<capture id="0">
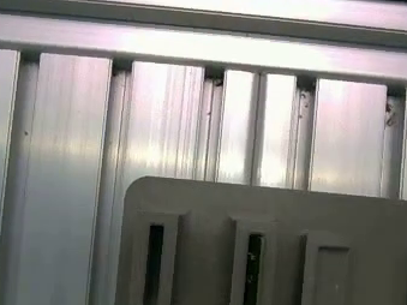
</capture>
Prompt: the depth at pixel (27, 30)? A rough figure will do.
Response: 0.21 meters

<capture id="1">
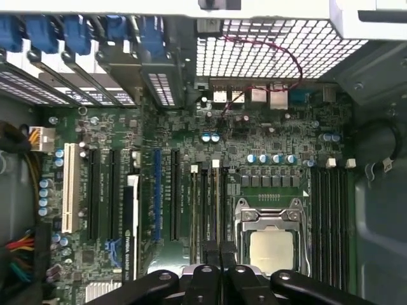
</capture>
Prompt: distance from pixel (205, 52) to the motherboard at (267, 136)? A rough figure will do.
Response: 0.12 meters

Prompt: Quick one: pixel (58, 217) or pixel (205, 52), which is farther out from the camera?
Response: pixel (58, 217)

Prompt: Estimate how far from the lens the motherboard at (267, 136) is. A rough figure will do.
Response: 0.26 meters

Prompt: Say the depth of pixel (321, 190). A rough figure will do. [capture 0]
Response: 0.20 meters

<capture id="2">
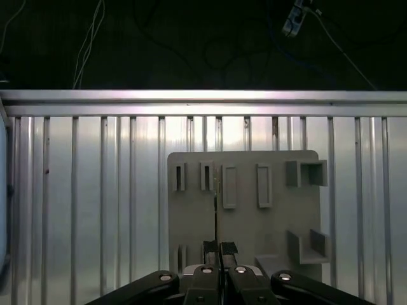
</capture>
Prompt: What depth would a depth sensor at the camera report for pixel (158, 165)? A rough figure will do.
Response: 0.35 meters

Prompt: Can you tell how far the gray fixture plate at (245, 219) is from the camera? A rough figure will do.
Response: 0.34 meters

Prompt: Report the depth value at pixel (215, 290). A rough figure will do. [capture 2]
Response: 0.09 meters

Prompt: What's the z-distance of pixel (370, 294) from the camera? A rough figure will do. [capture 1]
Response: 0.24 meters

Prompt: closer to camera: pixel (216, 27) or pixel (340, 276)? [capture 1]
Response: pixel (216, 27)

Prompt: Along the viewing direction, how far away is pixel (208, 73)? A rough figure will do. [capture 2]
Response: 1.18 meters

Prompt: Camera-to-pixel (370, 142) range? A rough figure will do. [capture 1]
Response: 0.24 meters

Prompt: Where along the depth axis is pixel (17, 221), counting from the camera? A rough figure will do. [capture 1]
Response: 0.23 meters

